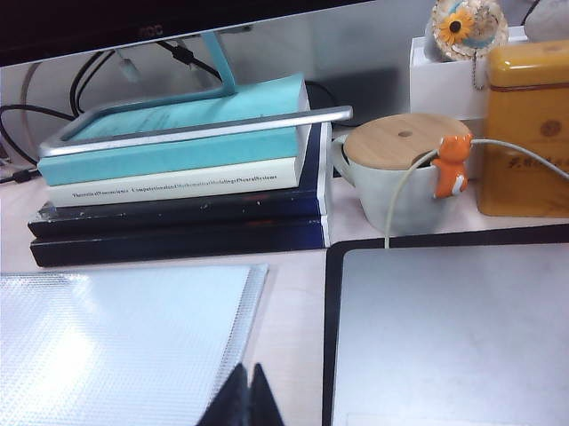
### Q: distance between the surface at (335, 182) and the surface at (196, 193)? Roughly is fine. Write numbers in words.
sixteen centimetres

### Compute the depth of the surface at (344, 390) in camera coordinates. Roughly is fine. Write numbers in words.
twenty-two centimetres

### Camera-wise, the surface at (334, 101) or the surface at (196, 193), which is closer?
the surface at (196, 193)

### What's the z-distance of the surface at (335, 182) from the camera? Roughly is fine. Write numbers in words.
forty-six centimetres

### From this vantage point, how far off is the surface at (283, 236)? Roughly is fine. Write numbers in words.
thirty-six centimetres

